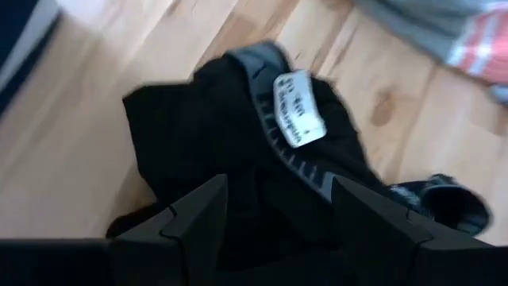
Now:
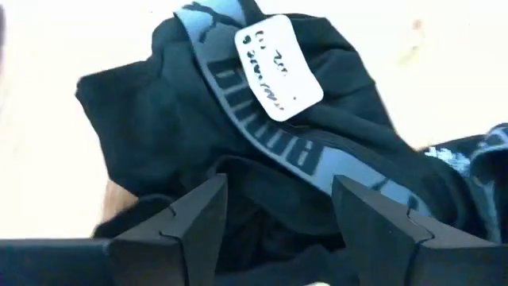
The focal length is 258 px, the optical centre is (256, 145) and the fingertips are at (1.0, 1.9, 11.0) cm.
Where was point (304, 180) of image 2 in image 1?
[314, 191]
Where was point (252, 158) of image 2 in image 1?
[273, 171]
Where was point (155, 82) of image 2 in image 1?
[199, 101]
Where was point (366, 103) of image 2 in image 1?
[352, 146]
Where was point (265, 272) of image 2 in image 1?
[268, 271]
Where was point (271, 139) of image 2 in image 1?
[290, 157]
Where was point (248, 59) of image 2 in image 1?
[278, 97]
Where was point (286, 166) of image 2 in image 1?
[302, 178]
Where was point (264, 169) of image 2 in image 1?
[282, 183]
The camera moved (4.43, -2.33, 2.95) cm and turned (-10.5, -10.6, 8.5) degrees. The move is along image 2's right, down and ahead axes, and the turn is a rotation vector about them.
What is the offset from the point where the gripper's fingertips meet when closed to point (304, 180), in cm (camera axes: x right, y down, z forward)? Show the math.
Same point in image 1: (314, 191)
Lens distortion: small
Corrected for the turn = (314, 191) rotated by (10.5, 10.6, -8.5) degrees = (369, 131)
Parallax in x = 369 − 304 = 65 px
Pixels from centre = 369 − 256 = 113 px
Depth = (focal length × move right − pixels from centre × move ahead) ÷ parallax = (258 × 4.43 − 113 × 2.95) ÷ 65 = (1142.94 − 333.35) ÷ 65 = 809.59 ÷ 65 = 12.5 cm
Right of the camera = (x − centre x) × depth ÷ focal length = (304 − 256) × 12.5 ÷ 258 = 2.3 cm
Down from the camera = (y − centre y) × depth ÷ focal length = (180 − 145) × 12.5 ÷ 258 = 1.7 cm
Offset = (right, down, depth) − fingertips = (2.3, 1.7, 12.5) − (1.0, 1.9, 11.0) = (1.3, -0.2, 1.5) cm
Would the fingertips close on that exact spot? maybe
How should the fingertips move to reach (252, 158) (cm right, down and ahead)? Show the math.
Same point in image 1: (273, 171)
Lens distortion: small
Corrected for the turn = (273, 171) rotated by (10.5, 10.6, -8.5) degrees = (322, 117)
Parallax in x = 322 − 252 = 70 px
Pixels from centre = 322 − 256 = 66 px
Depth = (focal length × move right − pixels from centre × move ahead) ÷ parallax = (258 × 4.43 − 66 × 2.95) ÷ 70 = (1142.94 − 194.7) ÷ 70 = 948.24 ÷ 70 = 13.5 cm
Right of the camera = (x − centre x) × depth ÷ focal length = (252 − 256) × 13.5 ÷ 258 = -0.2 cm
Down from the camera = (y − centre y) × depth ÷ focal length = (158 − 145) × 13.5 ÷ 258 = 0.7 cm
Offset = (right, down, depth) − fingertips = (-0.2, 0.7, 13.5) − (1.0, 1.9, 11.0) = (-1.2, -1.2, 2.5) cm
Would the fingertips close on that exact spot? no
